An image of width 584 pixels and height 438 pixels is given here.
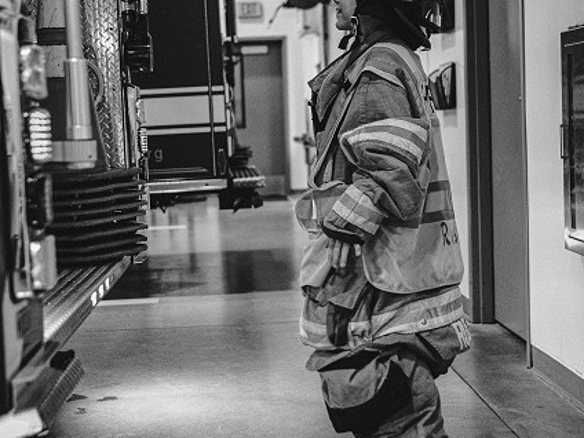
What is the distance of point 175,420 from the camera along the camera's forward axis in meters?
4.32

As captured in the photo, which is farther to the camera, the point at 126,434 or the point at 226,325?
the point at 226,325

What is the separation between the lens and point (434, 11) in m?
3.32

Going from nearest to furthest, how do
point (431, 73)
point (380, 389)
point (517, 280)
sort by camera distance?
point (380, 389)
point (517, 280)
point (431, 73)

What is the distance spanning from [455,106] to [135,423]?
116 inches

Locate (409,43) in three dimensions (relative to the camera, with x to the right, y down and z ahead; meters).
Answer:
(0.39, -0.59, 3.36)

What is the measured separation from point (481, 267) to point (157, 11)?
127 inches

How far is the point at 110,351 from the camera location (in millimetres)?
5692

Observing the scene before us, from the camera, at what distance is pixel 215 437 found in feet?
13.3

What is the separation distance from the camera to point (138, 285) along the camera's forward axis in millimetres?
8073

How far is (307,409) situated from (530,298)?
126 cm

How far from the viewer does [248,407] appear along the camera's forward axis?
4.50 meters

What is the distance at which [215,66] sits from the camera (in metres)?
7.66

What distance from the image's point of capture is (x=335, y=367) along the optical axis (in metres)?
3.24

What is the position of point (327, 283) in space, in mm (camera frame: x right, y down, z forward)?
(112, 204, 3237)

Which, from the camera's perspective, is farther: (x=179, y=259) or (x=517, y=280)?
(x=179, y=259)

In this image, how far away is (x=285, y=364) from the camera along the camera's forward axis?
17.4 feet

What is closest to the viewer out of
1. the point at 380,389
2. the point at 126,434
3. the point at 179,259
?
the point at 380,389

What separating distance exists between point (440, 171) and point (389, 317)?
0.50m

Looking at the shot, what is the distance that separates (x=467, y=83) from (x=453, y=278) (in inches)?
113

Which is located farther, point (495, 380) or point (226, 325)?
point (226, 325)

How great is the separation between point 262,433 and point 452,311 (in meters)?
1.20

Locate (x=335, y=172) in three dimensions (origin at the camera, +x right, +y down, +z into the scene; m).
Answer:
(0.14, -0.15, 3.26)
